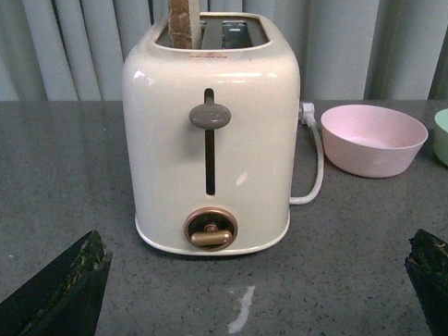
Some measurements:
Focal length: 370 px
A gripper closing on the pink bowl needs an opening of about 10.8 centimeters.
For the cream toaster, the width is 11.6 centimeters.
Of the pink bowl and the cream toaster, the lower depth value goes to the cream toaster.
